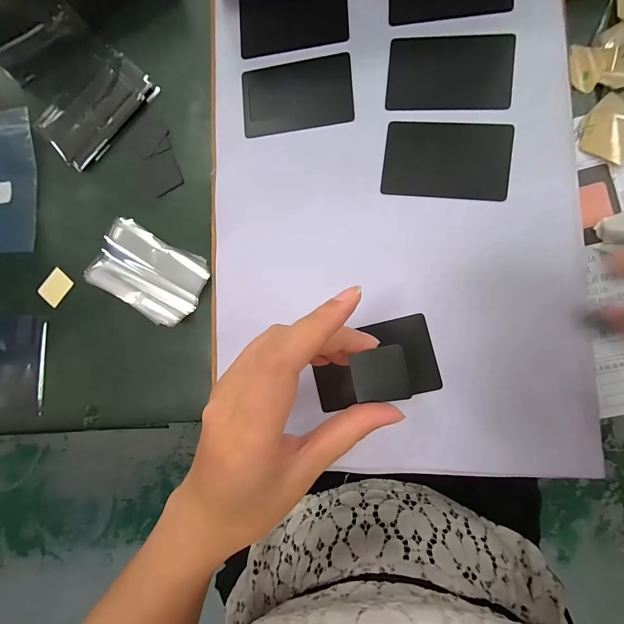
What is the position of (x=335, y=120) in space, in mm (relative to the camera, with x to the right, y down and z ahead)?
(18, -146, 239)

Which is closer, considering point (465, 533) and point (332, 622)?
point (332, 622)

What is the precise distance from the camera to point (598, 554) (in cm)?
82.0

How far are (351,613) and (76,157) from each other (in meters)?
0.41

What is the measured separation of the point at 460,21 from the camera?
227 mm

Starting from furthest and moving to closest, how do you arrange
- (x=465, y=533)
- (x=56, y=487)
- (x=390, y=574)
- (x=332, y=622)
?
(x=56, y=487), (x=465, y=533), (x=390, y=574), (x=332, y=622)

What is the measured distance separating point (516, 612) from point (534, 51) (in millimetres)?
455

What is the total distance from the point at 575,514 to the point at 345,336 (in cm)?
107.5

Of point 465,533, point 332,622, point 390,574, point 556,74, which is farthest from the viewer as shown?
point 465,533

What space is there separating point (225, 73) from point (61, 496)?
56.94 inches

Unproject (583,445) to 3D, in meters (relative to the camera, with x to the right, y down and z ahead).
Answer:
(0.174, 0.086, 0.202)

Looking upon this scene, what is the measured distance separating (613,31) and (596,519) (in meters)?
1.10

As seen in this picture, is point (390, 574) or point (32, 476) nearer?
point (390, 574)

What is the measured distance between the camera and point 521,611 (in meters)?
0.29

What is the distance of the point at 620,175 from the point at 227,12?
320mm

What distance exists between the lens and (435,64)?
0.748 ft

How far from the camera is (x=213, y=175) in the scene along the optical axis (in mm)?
251

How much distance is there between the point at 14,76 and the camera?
293mm

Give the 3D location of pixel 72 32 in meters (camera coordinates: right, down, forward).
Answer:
(-0.216, -0.252, 0.284)

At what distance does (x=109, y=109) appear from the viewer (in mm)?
283

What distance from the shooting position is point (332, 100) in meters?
0.24

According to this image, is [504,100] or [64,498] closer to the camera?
[504,100]

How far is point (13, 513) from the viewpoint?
111.6 centimetres
